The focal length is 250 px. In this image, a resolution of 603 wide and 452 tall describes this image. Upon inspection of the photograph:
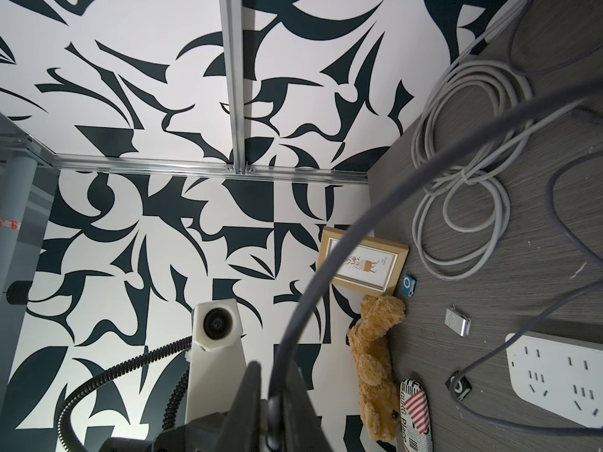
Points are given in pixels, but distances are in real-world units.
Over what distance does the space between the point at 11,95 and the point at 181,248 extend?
0.464 meters

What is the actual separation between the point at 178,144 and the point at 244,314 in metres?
0.470

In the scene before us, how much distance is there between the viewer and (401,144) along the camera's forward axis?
2.095ft

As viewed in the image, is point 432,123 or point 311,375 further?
point 311,375

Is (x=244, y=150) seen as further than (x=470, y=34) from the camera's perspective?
Yes

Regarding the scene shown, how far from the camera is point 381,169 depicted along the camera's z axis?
2.381ft

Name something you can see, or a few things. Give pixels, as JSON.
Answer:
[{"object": "cable", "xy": [572, 242]}]

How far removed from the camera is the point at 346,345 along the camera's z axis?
73.2cm

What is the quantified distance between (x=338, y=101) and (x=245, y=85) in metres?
0.201

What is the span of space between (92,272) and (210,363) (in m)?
0.674

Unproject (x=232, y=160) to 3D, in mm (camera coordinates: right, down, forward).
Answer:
(-211, -184, 746)

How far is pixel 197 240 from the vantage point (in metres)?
0.708

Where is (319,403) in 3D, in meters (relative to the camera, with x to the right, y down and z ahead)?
(0.042, 0.438, 0.673)

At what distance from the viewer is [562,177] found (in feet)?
1.091

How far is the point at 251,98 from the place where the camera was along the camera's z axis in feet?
1.736

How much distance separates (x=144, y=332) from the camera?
0.617 meters

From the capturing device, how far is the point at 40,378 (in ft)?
1.772

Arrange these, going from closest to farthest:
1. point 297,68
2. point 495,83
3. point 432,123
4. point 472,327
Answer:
point 495,83 < point 472,327 < point 297,68 < point 432,123
